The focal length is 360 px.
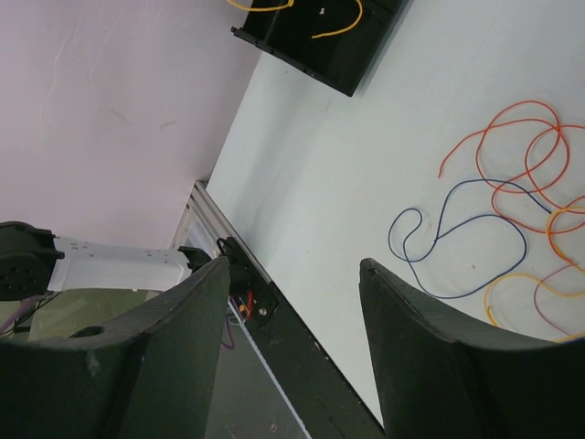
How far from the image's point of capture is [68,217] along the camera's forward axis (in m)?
0.760

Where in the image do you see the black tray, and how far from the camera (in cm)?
(340, 66), 54.4 cm

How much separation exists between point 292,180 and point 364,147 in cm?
15.6

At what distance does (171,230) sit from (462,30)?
2.534 ft

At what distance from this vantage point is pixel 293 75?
65.3 centimetres

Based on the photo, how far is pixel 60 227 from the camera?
763mm

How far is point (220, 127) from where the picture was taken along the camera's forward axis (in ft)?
2.734

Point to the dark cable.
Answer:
(437, 239)

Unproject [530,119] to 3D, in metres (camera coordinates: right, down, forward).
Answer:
(0.245, -0.107, 0.371)

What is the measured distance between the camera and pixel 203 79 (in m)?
0.743

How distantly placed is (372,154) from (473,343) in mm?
478

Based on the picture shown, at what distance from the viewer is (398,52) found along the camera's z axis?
0.498 metres

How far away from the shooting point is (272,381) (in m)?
0.634

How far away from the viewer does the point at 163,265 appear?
1.812 feet

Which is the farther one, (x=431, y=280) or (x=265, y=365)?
(x=265, y=365)

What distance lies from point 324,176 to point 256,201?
0.182m

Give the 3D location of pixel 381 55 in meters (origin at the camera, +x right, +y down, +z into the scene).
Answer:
(0.124, -0.242, 0.518)

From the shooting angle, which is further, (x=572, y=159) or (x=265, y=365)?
(x=265, y=365)
